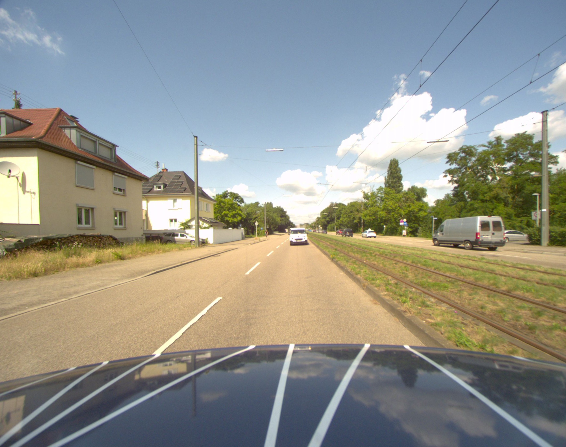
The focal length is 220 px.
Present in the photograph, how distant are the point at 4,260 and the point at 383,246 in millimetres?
20487

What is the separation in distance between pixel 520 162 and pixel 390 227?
23.8 metres

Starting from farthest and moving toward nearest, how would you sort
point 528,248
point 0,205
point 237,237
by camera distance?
point 237,237 → point 528,248 → point 0,205

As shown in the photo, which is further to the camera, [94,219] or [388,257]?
[94,219]

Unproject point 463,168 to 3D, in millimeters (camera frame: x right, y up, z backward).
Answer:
(35172, 10529, -42218)

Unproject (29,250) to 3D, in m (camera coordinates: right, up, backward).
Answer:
(-11.98, -1.34, -11.11)

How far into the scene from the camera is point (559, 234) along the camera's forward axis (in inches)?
623

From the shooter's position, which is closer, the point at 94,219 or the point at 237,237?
the point at 94,219

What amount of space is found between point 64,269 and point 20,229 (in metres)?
6.71

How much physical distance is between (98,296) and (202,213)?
3165 cm

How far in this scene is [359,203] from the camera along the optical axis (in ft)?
240

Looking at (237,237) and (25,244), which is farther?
(237,237)

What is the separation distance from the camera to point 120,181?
20.4 metres

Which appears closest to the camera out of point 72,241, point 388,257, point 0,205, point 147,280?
point 147,280

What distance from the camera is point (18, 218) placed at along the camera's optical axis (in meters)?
14.2

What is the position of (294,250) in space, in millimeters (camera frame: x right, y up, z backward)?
(966, -2152, -17473)

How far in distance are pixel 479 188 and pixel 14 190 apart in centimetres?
5238

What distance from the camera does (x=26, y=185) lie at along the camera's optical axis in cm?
1424

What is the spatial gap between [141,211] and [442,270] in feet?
82.7

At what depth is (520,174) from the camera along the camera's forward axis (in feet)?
109

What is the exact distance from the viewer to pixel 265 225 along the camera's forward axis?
74.4 meters

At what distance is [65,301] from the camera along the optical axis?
6.08 meters

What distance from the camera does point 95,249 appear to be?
14.3 m
